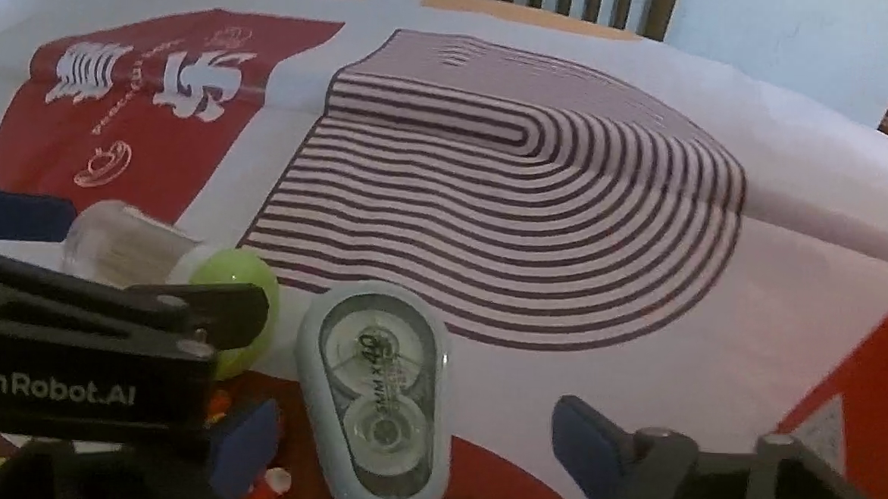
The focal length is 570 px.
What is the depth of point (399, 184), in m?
0.252
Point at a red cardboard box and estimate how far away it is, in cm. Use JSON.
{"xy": [886, 355], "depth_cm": 12.0}
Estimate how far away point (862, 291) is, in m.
0.217
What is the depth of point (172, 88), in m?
0.303
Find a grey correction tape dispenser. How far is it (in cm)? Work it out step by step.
Position in the image: (382, 408)
Opposite edges: (311, 423), (444, 416)
Apparent size = √((444 − 311)² + (423 − 416)²) = 133 px
Actual size ≈ 4.1 cm
Distance from the camera = focal length × actual size ÷ apparent size = 570 × 4.1 ÷ 133 = 17.6 cm
